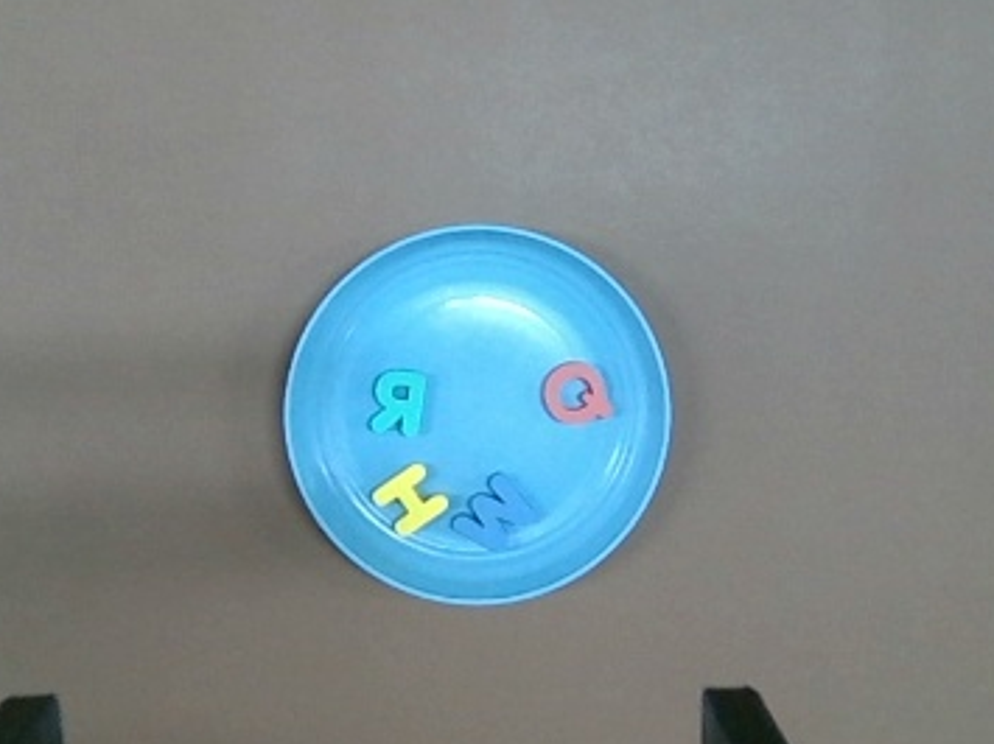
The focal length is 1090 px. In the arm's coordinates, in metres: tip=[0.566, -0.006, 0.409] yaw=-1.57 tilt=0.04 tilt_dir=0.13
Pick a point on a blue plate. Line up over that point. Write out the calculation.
Blue plate: at (480, 378)
Going straight down, the gripper lands at: (433, 368)
Offset right in the picture ≈ 0.024 m
Offset up in the picture ≈ -0.006 m
Picture right, in the arm's axes = (cos(yaw), sin(yaw)) = (cos(-1.57), sin(-1.57)) = (0.001, -1.000)
Picture up, in the arm's axes = (-sin(yaw), cos(yaw)) = (1.000, 0.001)
Move = offset right × picture right + offset up × picture up = 0.024 × (0.001, -1.000) + (-0.006) × (1.000, 0.001) = (-0.006, -0.024) m
Target = tip + move = (0.566, -0.006) + (-0.006, -0.024) = (0.560, -0.030) m
Length of the move = √((-0.006)² + (-0.024)²) = 0.025 m
Lined up to begin with (within 0.02 m)? 0.025 ≥ 0.02, so no
